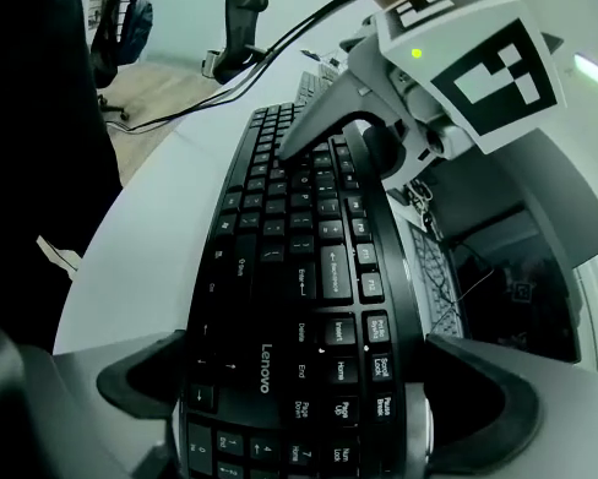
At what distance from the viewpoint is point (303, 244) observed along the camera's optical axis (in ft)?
0.40

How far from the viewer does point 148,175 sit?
142 mm

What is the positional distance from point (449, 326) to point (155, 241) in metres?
0.43

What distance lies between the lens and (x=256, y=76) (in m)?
0.35

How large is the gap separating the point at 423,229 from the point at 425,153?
28.7 centimetres

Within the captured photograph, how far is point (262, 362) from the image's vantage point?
0.10 meters

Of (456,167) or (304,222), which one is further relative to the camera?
(456,167)

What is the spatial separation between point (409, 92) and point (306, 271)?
0.422ft

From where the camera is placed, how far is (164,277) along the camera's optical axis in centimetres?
11.6

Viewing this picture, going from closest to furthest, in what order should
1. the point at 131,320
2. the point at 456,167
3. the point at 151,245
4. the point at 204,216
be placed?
the point at 131,320
the point at 151,245
the point at 204,216
the point at 456,167

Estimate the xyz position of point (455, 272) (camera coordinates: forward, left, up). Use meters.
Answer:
(0.335, -0.345, -0.071)

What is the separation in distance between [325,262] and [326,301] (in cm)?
2.4

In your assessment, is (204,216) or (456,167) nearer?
(204,216)

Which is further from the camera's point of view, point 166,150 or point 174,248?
point 166,150

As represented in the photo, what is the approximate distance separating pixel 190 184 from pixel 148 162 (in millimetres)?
52

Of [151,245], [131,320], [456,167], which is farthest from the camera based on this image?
[456,167]

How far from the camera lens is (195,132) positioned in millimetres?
193

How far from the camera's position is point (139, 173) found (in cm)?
13.7

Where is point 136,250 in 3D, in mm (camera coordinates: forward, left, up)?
(113, 122, -8)

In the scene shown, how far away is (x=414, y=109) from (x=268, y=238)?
129 mm

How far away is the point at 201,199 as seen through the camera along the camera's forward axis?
0.16m

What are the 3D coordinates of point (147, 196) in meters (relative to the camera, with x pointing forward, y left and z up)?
(0.133, 0.132, 0.039)

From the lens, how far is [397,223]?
0.31 m
